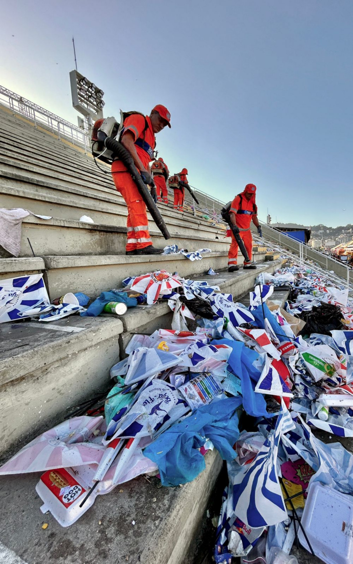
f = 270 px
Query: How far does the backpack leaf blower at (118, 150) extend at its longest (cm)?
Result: The physical length of the backpack leaf blower at (118, 150) comes to roughly 155 centimetres.
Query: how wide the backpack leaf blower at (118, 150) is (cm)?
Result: The real width of the backpack leaf blower at (118, 150) is roughly 39 centimetres.
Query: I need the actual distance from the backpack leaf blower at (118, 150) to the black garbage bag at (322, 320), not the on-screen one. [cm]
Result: The distance separating the backpack leaf blower at (118, 150) and the black garbage bag at (322, 320) is roughly 292 centimetres.
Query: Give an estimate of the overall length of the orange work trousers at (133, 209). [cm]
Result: At its longest, the orange work trousers at (133, 209) measures roughly 96 centimetres.
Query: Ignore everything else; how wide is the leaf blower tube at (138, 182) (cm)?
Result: Width-wise, the leaf blower tube at (138, 182) comes in at 8 centimetres.
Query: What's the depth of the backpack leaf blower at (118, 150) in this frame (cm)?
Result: The depth of the backpack leaf blower at (118, 150) is 290 centimetres.
